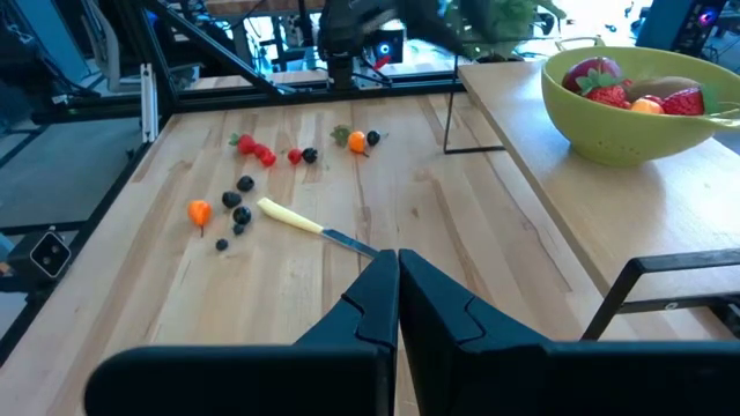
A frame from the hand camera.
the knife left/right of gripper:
Left
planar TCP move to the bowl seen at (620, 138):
7.2 inches to the right / 0.2 inches up
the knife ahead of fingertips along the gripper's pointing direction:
15.0 inches
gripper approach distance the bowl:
7.5 inches
